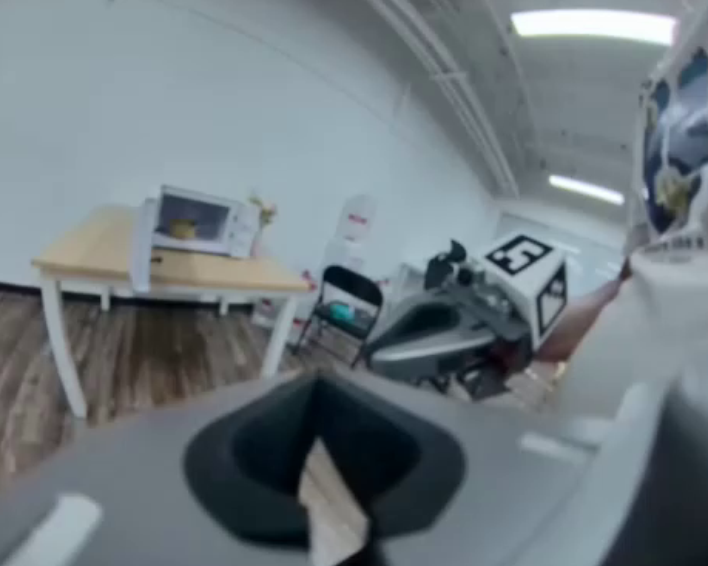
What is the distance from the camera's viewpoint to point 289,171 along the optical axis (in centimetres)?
169.4

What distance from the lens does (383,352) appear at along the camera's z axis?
7.61 inches

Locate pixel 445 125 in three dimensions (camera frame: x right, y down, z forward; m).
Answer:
(1.397, -2.214, 2.887)

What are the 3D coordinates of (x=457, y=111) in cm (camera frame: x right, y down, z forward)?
(137.5, -207.2, 240.1)

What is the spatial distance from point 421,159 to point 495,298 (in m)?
3.167

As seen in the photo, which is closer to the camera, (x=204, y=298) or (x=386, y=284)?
(x=204, y=298)

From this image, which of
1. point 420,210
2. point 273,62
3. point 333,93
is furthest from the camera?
point 420,210

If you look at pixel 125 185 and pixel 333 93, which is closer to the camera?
pixel 125 185

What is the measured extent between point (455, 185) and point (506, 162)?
100.1cm

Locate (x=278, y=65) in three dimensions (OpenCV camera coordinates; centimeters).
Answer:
(-50.2, -161.3, 122.9)

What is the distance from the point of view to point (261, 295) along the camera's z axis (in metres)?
0.887

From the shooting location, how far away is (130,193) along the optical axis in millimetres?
981

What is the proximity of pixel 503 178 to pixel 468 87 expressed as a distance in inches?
109.21

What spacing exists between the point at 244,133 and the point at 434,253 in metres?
3.487

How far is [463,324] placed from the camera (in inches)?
7.71

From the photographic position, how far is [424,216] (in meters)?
3.341

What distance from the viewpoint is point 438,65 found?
173.0 cm

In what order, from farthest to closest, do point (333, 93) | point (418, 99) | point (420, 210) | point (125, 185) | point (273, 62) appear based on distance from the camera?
1. point (420, 210)
2. point (418, 99)
3. point (333, 93)
4. point (273, 62)
5. point (125, 185)

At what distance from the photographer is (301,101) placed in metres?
1.484

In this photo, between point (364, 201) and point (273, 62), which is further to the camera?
point (364, 201)

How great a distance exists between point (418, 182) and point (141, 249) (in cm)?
314.1

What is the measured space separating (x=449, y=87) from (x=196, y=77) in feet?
8.159

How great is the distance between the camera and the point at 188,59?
0.833 meters
